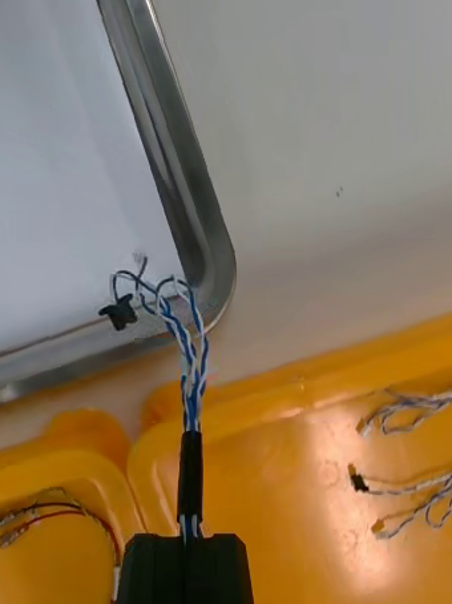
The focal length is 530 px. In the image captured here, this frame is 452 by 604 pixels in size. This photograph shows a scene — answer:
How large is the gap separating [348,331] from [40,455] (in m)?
0.187

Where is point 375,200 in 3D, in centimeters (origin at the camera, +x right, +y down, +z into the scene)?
(8.4, -5.8, 30.3)

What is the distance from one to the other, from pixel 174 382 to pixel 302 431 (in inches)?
3.35

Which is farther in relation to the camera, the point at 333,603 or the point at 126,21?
the point at 333,603

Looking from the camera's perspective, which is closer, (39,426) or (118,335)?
(118,335)

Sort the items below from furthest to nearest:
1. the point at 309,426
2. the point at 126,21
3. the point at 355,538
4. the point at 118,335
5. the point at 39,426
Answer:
the point at 355,538 → the point at 309,426 → the point at 39,426 → the point at 118,335 → the point at 126,21

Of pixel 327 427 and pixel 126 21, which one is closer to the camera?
pixel 126 21

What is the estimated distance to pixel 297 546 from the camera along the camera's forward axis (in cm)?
34.5

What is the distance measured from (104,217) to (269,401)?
0.130 meters

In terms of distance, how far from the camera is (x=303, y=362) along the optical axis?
31.9 centimetres

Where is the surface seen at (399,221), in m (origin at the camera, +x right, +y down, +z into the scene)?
(0.099, -0.046, 0.308)

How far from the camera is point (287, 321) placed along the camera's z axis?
1.027 feet

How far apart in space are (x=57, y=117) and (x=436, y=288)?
236 mm

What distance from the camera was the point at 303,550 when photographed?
34.6cm

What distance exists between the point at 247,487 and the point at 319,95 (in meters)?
0.235

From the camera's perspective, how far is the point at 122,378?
30.6cm

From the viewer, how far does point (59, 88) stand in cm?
26.3

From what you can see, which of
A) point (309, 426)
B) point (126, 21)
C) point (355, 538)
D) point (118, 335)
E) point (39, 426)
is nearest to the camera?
point (126, 21)

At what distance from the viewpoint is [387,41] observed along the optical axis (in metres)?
0.284

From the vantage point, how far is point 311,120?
288mm

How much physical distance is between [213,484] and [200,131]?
21.0 cm

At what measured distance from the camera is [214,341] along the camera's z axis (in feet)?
1.015

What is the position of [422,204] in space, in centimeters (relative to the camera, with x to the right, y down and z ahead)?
(11.2, -5.6, 30.8)
